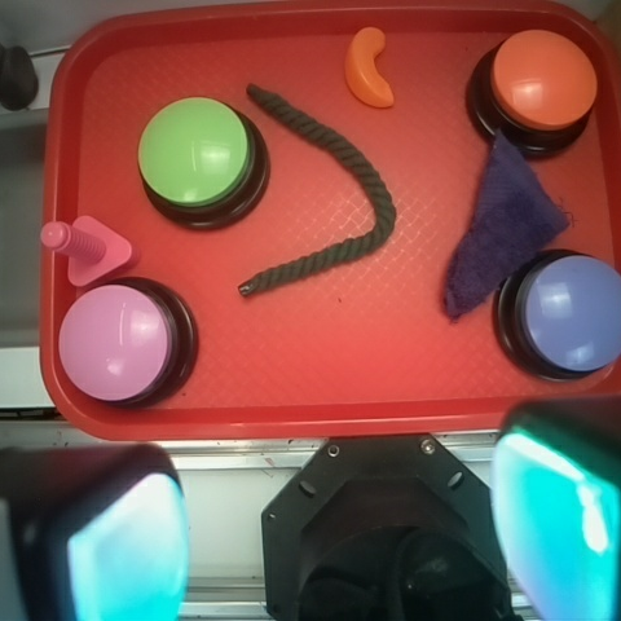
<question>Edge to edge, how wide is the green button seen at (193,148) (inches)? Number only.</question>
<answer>2.7</answer>
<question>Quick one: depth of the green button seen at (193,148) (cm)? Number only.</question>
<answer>25.6</answer>
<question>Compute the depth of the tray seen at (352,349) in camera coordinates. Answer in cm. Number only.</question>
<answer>28.6</answer>
